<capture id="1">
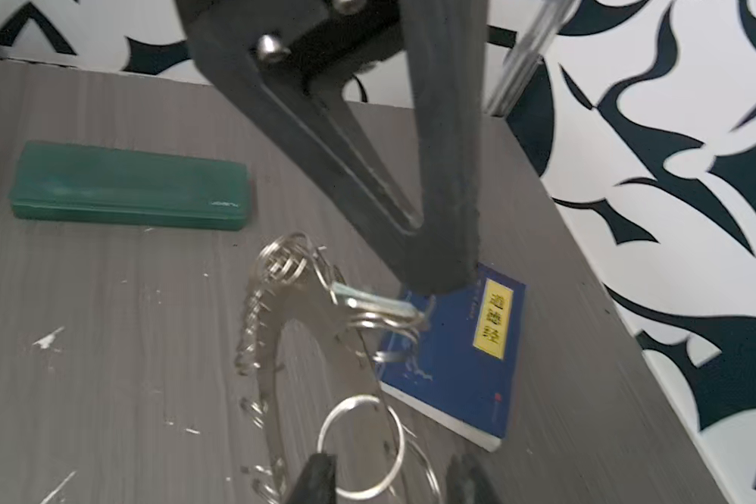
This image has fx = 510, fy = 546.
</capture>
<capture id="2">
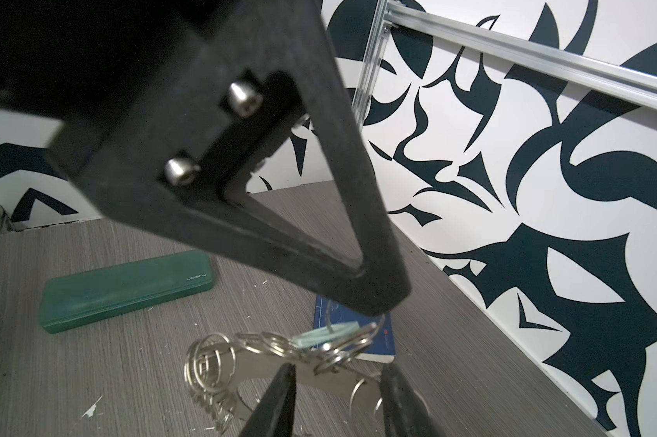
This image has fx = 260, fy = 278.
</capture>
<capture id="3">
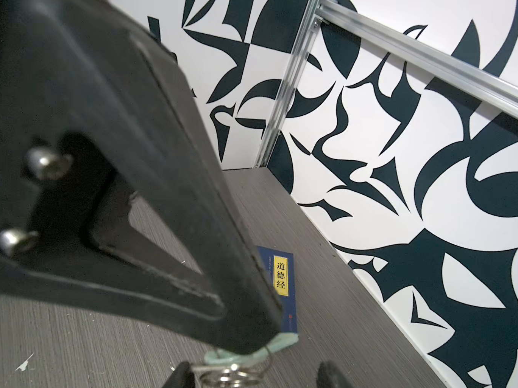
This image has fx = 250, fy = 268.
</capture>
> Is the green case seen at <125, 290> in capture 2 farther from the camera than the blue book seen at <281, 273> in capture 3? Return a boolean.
False
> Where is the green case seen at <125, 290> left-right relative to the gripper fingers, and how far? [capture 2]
0.30 m left
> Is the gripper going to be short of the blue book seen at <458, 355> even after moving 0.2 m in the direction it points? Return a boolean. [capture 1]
True
